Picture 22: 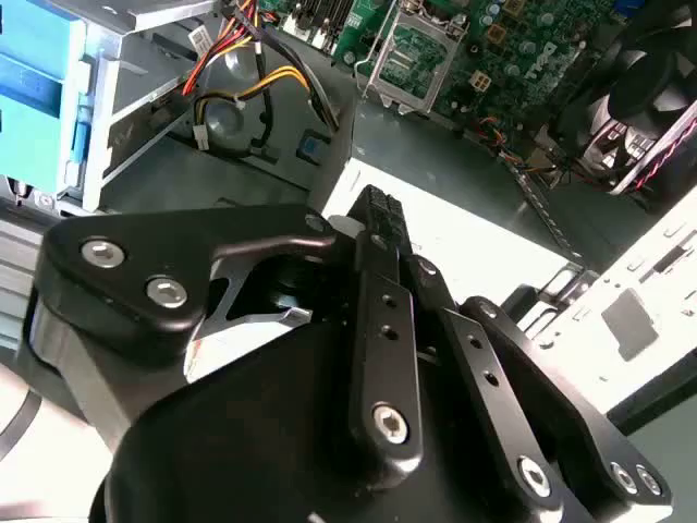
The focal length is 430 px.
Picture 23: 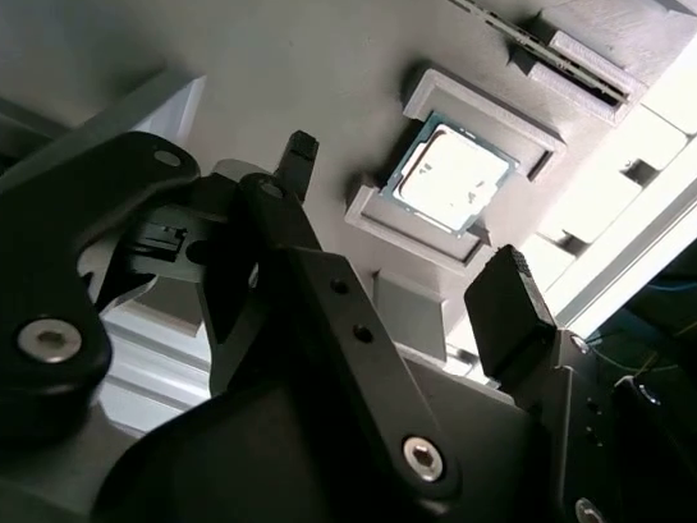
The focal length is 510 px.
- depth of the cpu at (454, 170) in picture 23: 0.182 m
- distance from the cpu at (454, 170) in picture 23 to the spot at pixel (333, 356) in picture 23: 0.123 m
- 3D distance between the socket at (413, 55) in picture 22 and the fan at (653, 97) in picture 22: 0.153 m
